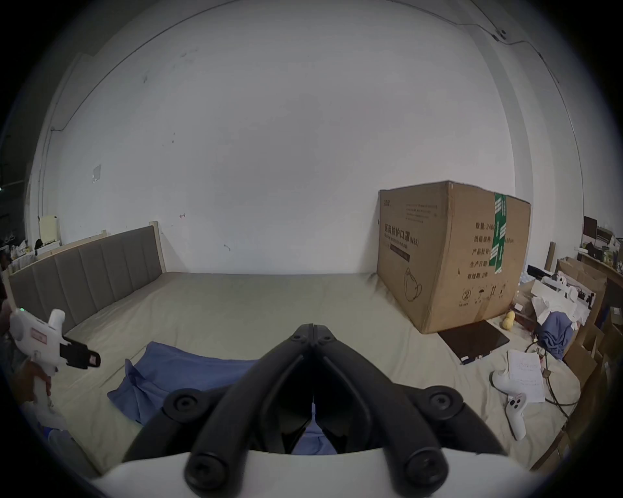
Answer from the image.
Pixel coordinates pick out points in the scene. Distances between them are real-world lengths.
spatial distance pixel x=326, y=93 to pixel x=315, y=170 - 20 in
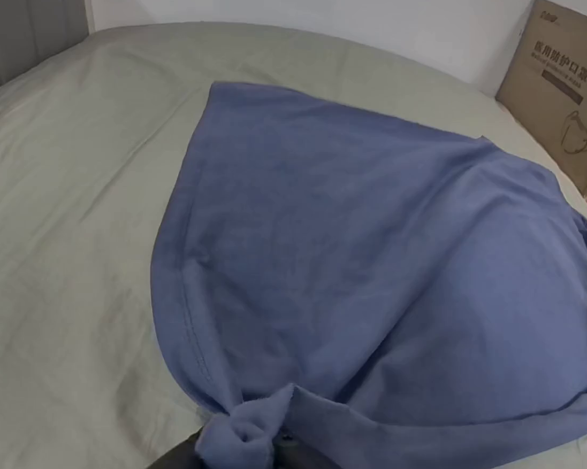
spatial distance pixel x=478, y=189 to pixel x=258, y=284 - 12 in
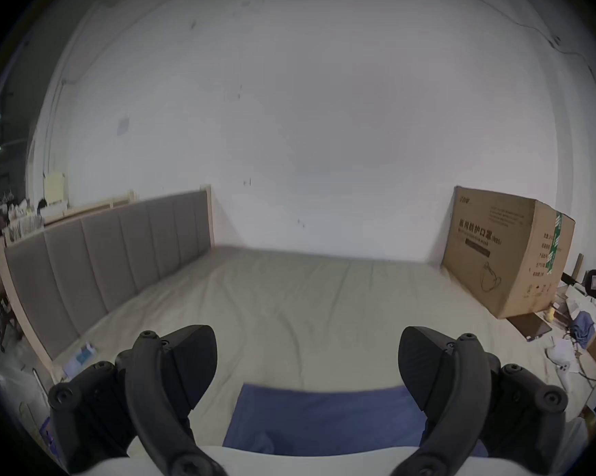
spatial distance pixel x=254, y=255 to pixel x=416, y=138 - 45 in
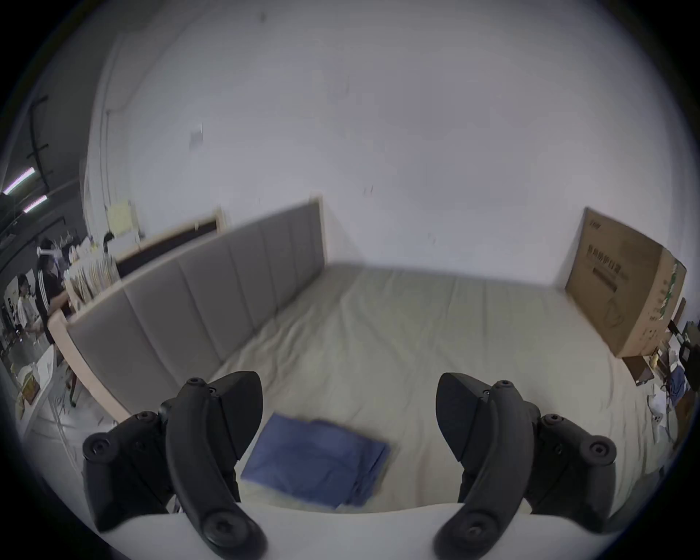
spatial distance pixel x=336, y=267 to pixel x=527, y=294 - 40 in
